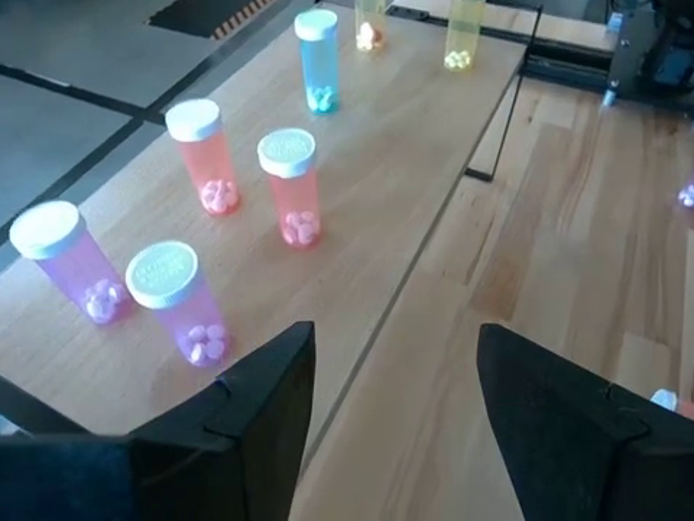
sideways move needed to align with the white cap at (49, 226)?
Probably 13.5 centimeters left.
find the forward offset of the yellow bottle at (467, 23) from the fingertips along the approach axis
The yellow bottle at (467, 23) is 27.4 centimeters ahead.
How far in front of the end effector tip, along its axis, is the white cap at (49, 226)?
That'd be 8.2 centimeters.
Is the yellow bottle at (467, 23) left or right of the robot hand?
Right!
